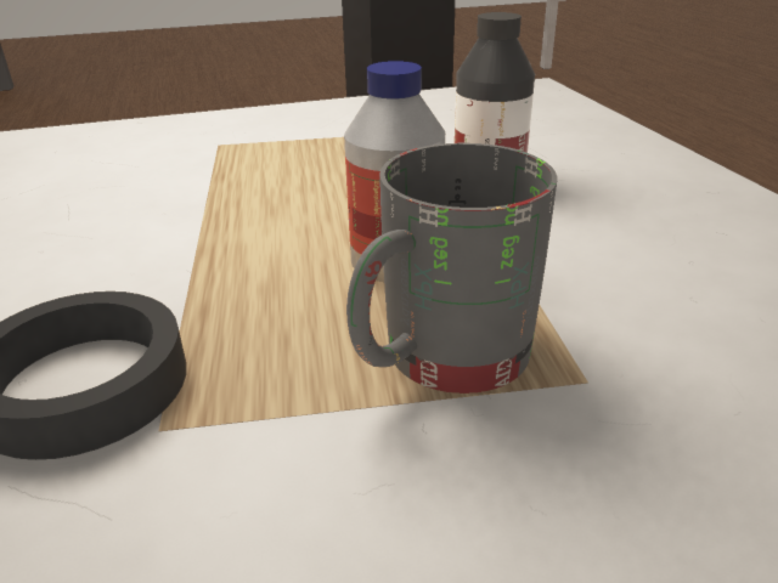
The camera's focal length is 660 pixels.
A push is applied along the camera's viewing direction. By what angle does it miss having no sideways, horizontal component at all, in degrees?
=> 58°
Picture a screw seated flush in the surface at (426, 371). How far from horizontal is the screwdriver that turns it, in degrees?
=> 3°
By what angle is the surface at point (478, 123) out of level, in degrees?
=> 90°
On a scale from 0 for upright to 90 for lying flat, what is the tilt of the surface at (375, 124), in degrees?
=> 35°
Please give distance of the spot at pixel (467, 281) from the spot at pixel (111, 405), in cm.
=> 16.2 centimeters
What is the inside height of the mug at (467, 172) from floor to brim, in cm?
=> 9.5 centimeters
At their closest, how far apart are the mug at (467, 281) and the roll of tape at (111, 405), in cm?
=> 8.9 centimeters
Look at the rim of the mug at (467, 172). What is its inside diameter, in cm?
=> 7.5 centimeters
